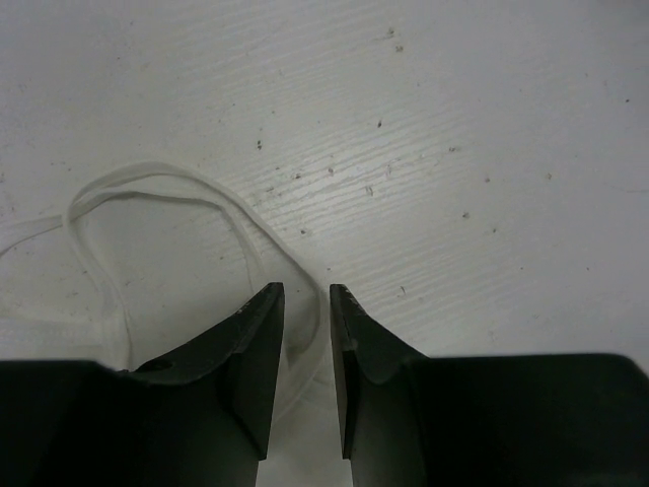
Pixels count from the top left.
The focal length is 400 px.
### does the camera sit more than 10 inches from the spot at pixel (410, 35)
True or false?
False.

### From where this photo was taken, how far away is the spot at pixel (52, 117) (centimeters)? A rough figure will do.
It's 15 centimeters away.

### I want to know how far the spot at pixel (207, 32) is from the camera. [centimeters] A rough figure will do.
About 16 centimeters from the camera.

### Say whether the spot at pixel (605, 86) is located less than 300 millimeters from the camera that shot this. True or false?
True.

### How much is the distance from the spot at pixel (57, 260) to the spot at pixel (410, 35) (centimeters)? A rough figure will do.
17 centimeters or so.

